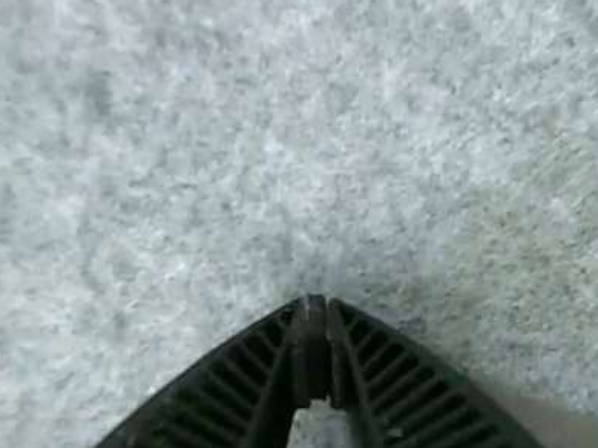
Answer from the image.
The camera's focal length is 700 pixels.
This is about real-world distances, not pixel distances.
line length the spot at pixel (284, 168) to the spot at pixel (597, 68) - 5.4 centimetres
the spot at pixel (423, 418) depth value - 9.2 centimetres
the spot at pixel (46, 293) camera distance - 11.8 centimetres
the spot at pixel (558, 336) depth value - 12.6 centimetres
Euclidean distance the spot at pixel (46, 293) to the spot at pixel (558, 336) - 9.0 centimetres
